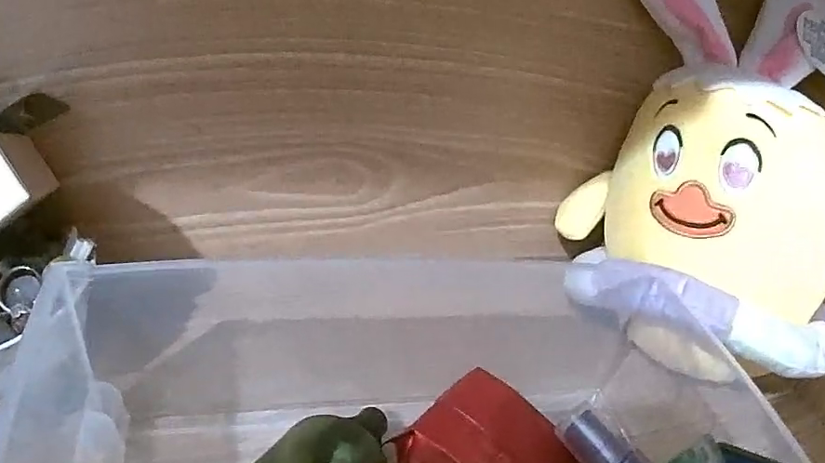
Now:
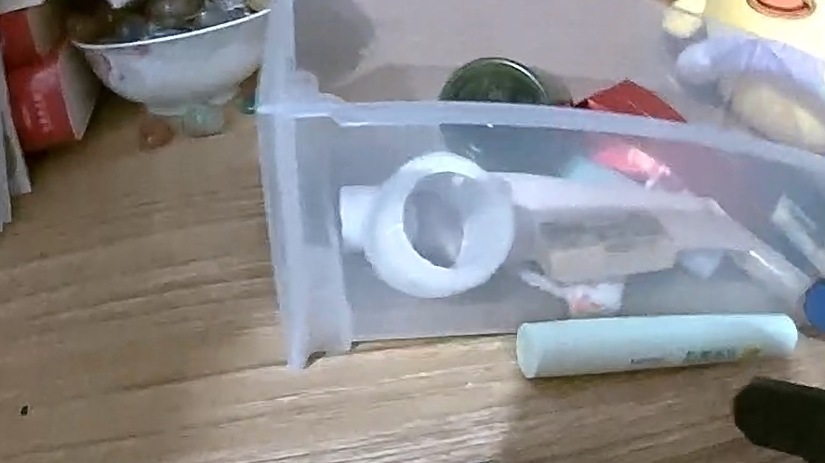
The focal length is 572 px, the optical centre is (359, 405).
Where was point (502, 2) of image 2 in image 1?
[317, 292]
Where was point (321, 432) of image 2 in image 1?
out of view
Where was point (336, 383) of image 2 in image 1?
out of view
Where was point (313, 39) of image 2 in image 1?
[106, 348]
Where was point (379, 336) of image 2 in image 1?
out of view
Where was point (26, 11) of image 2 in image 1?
out of view
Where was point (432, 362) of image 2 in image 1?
out of view
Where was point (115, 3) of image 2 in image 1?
out of view
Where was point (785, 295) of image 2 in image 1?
out of view
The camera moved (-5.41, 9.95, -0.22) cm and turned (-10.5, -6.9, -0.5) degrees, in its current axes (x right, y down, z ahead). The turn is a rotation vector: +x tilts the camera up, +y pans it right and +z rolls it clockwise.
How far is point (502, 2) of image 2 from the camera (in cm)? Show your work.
Match in image 1: (317, 292)
Lens distortion: too large to triangulate
Estimated depth ≈ 20.3 cm
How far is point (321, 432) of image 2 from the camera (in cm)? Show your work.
Match in image 1: out of view, so can't triangulate
Estimated depth ≈ 14.6 cm
